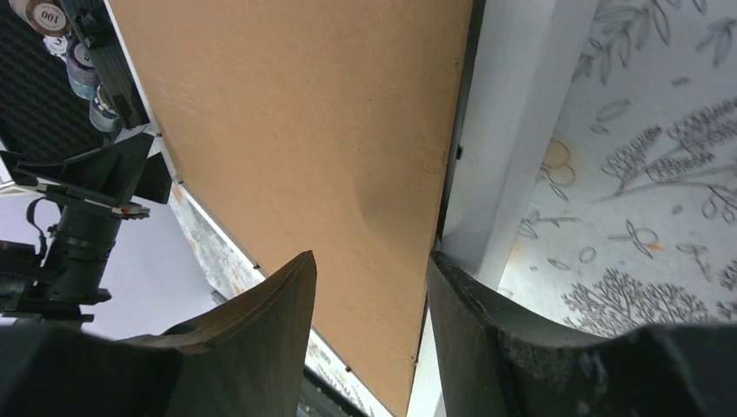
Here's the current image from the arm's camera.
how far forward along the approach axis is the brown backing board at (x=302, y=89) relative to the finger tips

approximately 2.9 in

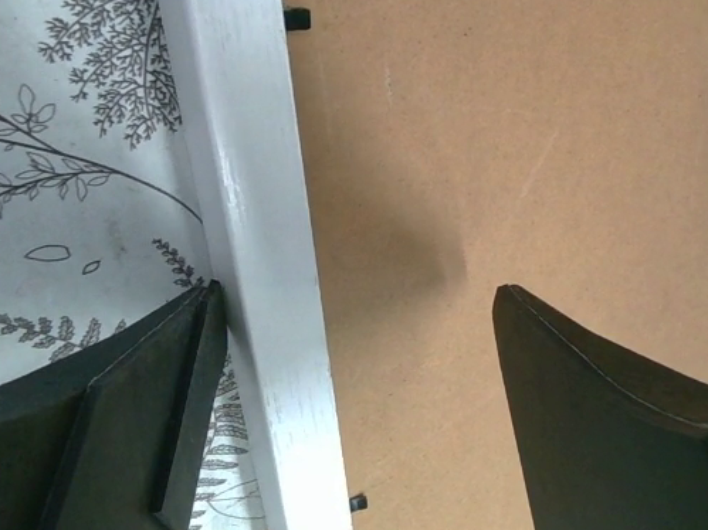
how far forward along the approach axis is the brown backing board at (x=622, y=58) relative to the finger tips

approximately 2.7 in

